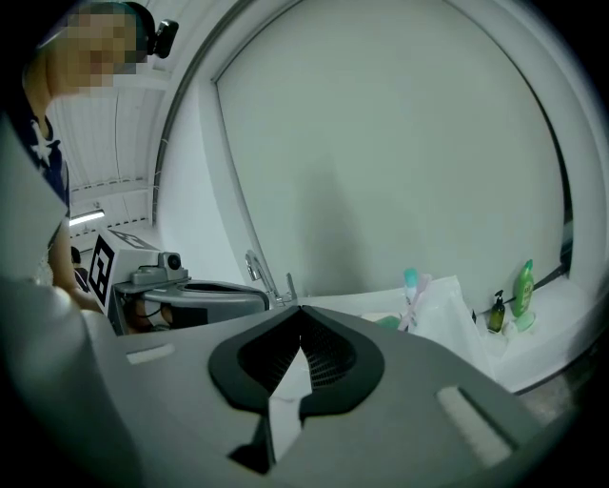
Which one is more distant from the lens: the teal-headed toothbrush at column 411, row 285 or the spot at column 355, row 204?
The spot at column 355, row 204 is the farther one.

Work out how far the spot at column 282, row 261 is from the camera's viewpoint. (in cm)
Maybe 70.8 centimeters.

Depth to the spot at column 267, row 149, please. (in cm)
The depth is 60.6 centimeters.

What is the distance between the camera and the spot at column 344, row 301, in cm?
Roughly 36.9 centimeters from the viewpoint.

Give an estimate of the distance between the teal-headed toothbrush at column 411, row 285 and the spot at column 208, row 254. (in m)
My estimate is 1.036 meters.

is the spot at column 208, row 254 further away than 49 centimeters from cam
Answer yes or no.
yes

